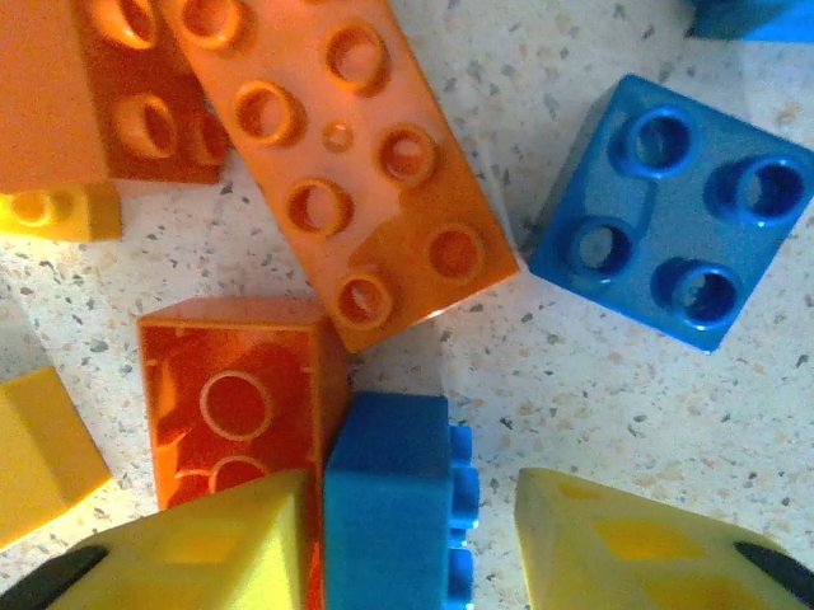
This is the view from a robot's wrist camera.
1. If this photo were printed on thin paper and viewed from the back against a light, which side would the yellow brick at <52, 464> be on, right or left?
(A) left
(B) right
B
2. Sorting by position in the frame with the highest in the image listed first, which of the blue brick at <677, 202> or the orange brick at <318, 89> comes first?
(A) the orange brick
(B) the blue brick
A
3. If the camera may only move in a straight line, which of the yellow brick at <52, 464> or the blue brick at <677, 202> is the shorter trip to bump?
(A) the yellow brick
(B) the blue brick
B
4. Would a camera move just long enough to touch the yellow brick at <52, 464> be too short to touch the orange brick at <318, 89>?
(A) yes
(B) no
B
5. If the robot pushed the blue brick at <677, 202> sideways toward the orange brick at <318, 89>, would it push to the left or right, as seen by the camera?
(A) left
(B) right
A
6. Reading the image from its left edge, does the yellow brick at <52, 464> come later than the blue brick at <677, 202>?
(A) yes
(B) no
B
